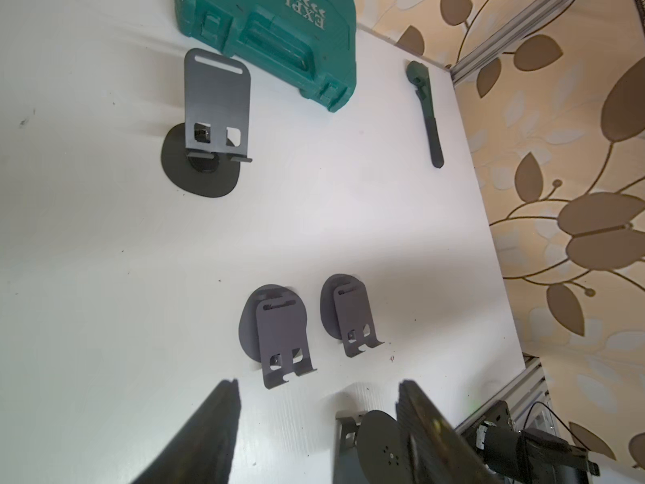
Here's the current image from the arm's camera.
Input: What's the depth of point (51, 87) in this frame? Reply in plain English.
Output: 25.2 cm from the camera.
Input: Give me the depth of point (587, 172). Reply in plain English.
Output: The depth is 58.4 cm.
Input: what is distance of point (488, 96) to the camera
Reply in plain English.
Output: Point (488, 96) sits about 72.9 cm away.
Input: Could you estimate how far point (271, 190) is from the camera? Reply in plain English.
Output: About 35.4 cm.
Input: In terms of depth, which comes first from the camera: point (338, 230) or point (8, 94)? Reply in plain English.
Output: Point (8, 94), I think.
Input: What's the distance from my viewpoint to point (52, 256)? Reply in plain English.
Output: It's 22.9 cm away.
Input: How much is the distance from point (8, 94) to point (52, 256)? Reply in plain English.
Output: About 14.1 cm, straight-line.
